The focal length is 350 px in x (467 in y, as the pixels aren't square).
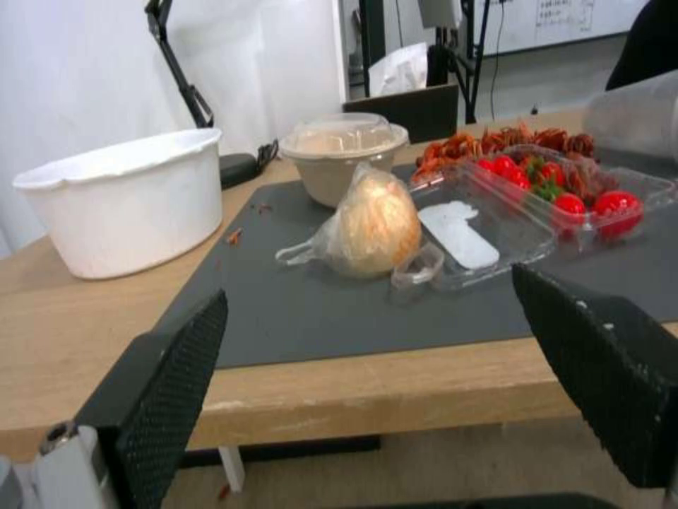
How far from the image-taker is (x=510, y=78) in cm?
253.8

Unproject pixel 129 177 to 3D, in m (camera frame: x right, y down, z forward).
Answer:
(-0.210, -0.062, 0.342)

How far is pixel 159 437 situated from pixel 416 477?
1.083m

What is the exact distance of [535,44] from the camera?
231.7cm

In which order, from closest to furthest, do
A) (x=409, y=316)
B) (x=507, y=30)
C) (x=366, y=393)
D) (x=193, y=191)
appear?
(x=366, y=393)
(x=409, y=316)
(x=193, y=191)
(x=507, y=30)

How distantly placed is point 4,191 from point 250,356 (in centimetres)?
100.3

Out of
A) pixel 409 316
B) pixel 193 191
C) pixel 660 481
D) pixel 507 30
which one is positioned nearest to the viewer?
pixel 660 481

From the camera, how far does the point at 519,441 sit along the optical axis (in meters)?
1.064

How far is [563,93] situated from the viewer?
2569 millimetres

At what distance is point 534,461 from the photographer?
1.004 m

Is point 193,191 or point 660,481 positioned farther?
point 193,191

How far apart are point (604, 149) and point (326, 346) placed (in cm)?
47.8

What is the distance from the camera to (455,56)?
192.8cm

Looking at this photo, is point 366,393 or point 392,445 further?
point 392,445

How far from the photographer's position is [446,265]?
0.286 meters

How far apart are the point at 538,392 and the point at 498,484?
0.953 metres

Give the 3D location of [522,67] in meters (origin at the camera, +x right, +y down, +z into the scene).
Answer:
(1.362, -1.070, 2.507)

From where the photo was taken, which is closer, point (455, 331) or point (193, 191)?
point (455, 331)

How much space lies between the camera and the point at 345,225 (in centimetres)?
28.5

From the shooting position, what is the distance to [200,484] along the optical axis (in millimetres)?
1121

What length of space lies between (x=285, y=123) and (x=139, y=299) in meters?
0.502

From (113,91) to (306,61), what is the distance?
450 mm

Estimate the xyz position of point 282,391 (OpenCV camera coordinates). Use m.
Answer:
(-0.035, 0.061, 0.213)
